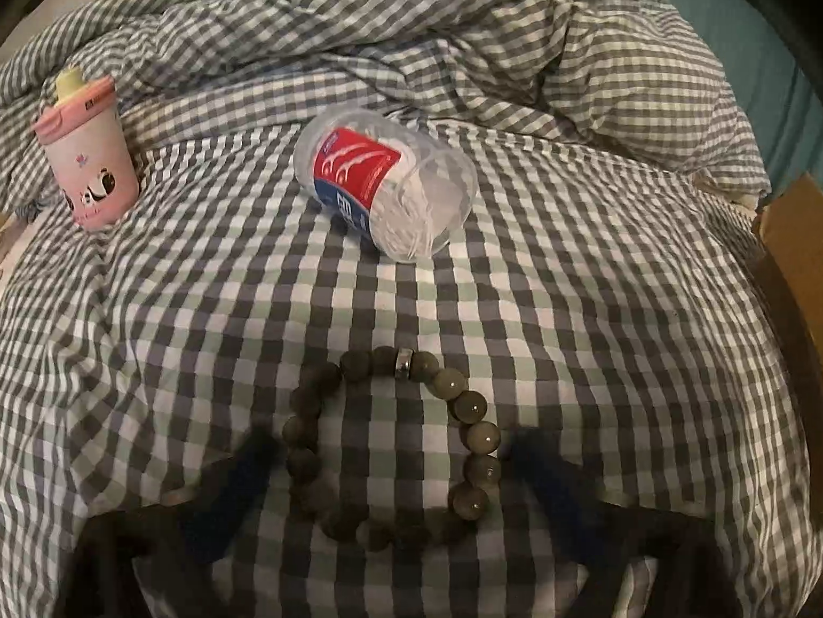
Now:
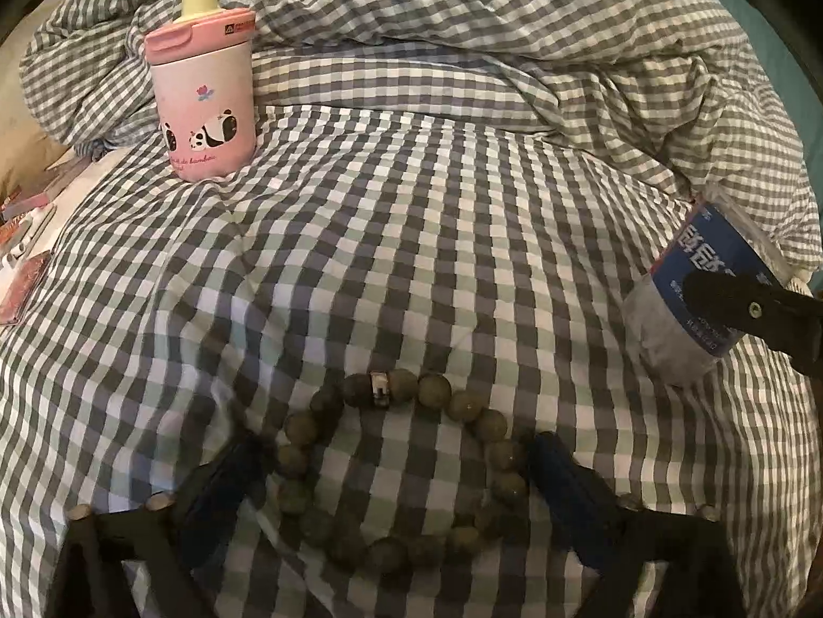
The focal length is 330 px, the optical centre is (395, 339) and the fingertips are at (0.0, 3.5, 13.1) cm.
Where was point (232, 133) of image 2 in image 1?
[111, 187]
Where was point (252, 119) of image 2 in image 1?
[131, 168]
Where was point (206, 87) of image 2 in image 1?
[83, 156]
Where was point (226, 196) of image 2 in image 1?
[106, 242]
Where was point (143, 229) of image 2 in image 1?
[51, 281]
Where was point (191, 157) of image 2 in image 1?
[86, 213]
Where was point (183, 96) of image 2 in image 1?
[69, 167]
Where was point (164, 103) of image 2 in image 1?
[57, 174]
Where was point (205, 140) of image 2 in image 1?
[91, 197]
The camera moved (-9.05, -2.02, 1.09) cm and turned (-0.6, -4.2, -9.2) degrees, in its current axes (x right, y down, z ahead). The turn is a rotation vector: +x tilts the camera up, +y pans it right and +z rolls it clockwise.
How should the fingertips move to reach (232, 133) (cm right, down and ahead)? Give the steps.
In image 1: (111, 187)
Lens distortion: too large to triangulate
Depth ≈ 19.2 cm
Right of the camera ≈ -12.4 cm
Down from the camera ≈ -15.6 cm
Offset = (right, down, depth) - fingertips = (-12.4, -15.6, 19.2) - (0.0, 3.5, 13.1) = (-12.4, -19.1, 6.1) cm
Between the fingers? no
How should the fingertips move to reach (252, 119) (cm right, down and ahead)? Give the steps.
In image 1: (131, 168)
Lens distortion: too large to triangulate
Depth ≈ 20.6 cm
Right of the camera ≈ -11.6 cm
Down from the camera ≈ -17.9 cm
Offset = (right, down, depth) - fingertips = (-11.6, -17.9, 20.6) - (0.0, 3.5, 13.1) = (-11.6, -21.4, 7.5) cm
Between the fingers? no
